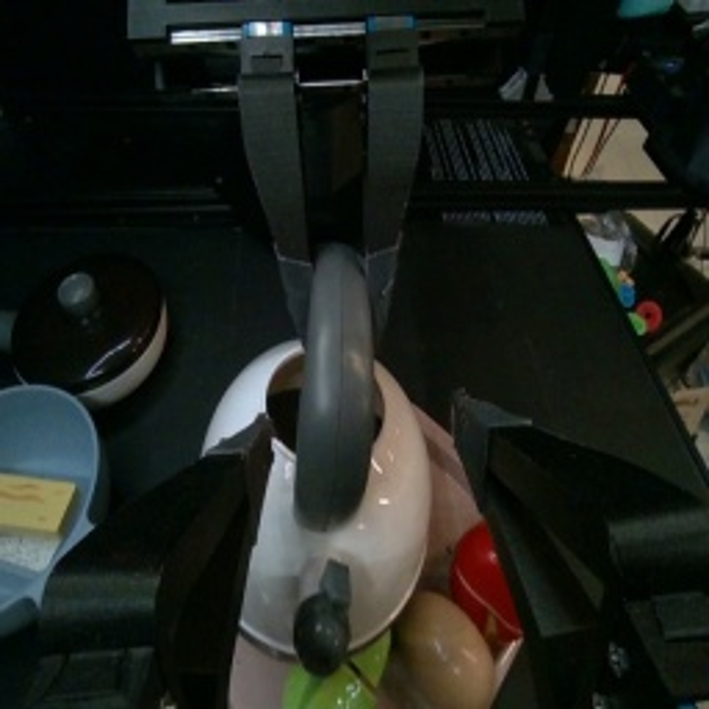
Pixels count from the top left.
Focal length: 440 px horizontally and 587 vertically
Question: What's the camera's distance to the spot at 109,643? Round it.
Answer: About 7 centimetres.

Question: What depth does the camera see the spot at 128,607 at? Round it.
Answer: About 7 centimetres.

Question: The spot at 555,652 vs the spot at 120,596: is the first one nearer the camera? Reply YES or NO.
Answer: NO.

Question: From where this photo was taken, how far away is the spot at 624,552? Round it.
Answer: About 7 centimetres.

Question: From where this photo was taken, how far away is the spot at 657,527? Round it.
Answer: About 7 centimetres.

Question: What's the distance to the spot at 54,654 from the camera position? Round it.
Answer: About 7 centimetres.

